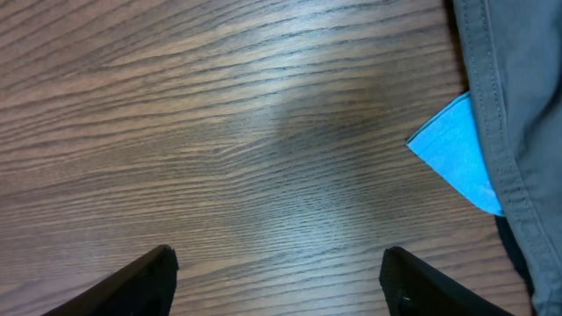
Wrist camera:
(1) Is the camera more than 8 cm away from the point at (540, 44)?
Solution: Yes.
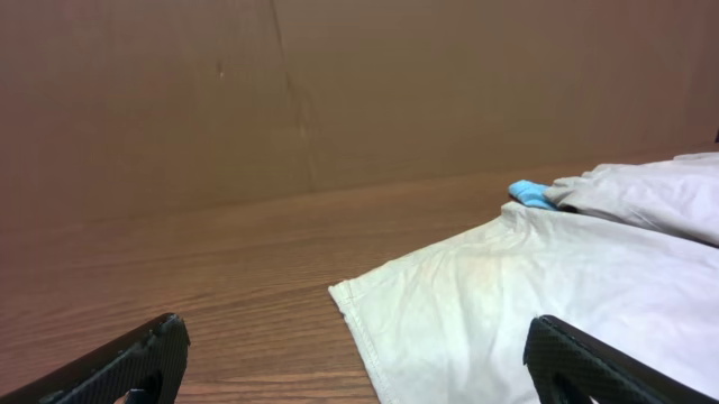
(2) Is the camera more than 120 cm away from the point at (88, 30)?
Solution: No.
